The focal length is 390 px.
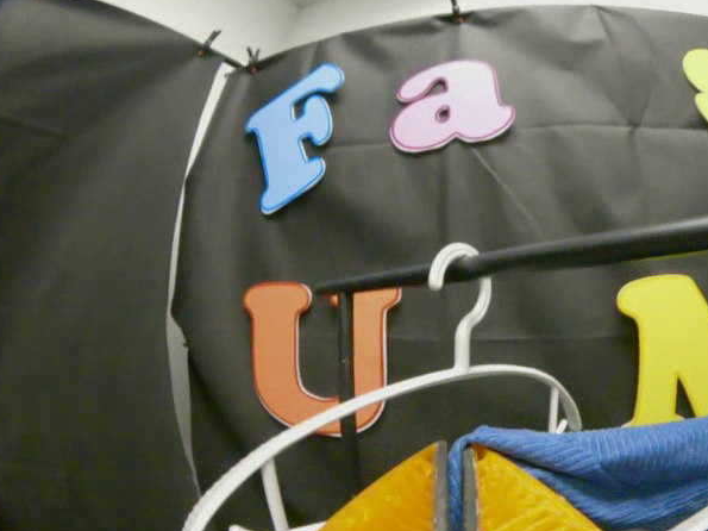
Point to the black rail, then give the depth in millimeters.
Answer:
(650,241), 128 millimeters

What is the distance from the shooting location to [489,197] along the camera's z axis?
53.7cm

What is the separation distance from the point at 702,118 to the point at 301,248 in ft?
2.452

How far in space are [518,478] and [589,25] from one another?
84.4 cm

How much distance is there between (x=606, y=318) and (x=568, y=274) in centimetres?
8.7

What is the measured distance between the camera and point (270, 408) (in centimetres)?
64.3

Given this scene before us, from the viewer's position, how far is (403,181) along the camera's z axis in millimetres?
606

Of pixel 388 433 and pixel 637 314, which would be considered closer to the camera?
pixel 637 314

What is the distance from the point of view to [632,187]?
0.437 m

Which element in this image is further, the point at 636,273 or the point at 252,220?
the point at 252,220

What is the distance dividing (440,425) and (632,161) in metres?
0.540

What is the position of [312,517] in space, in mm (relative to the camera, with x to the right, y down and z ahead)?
(-117, 516, 562)

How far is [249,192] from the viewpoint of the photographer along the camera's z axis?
29.50 inches

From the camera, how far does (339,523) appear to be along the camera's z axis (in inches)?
3.23

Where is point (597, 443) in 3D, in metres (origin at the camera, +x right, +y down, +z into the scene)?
(0.088, 0.079, 0.108)

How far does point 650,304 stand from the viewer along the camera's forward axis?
37.8 centimetres

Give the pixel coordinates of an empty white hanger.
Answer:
(386,392)

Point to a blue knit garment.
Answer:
(697,467)

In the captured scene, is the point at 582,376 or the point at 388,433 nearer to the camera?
the point at 582,376

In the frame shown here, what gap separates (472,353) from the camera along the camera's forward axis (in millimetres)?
487
